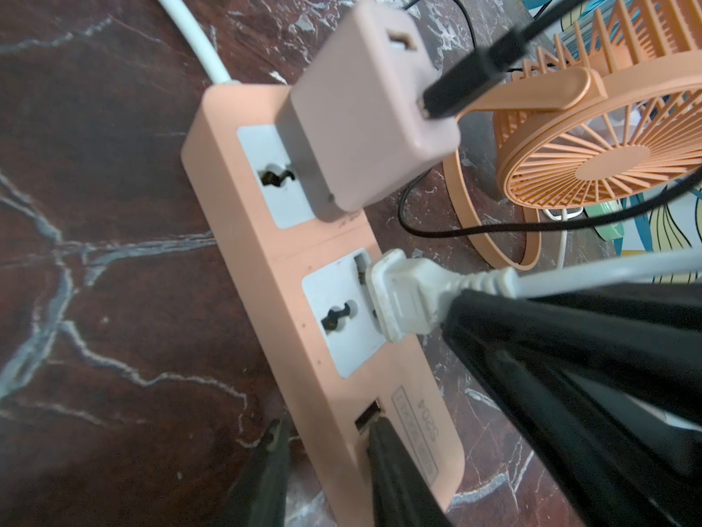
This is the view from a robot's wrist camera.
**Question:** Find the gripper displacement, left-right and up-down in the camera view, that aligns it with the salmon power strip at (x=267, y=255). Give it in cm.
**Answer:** 2cm to the left, 5cm up

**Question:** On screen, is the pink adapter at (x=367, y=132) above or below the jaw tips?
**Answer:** above

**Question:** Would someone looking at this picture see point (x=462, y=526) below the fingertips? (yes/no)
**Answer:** yes

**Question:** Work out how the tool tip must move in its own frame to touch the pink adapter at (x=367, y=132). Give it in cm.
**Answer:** 1cm to the right, 8cm up, 2cm forward

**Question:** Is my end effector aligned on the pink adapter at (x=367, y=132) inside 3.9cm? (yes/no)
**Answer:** no

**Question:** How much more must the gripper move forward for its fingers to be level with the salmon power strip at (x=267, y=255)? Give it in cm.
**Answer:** around 2cm

